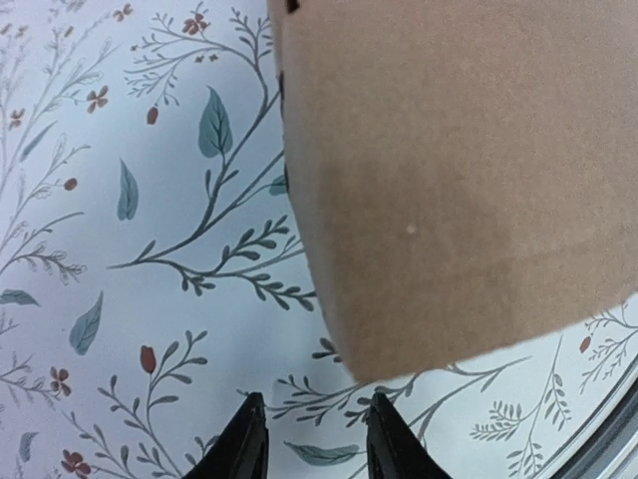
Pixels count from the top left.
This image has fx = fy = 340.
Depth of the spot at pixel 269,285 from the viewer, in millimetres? 121 millimetres
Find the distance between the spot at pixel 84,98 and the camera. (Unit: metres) 0.130 metres
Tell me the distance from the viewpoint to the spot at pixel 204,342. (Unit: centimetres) 11.9 centimetres
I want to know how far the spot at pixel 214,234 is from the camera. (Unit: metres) 0.123 metres
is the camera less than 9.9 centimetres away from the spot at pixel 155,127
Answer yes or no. no
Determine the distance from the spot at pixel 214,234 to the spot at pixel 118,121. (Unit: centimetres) 7.1 centimetres
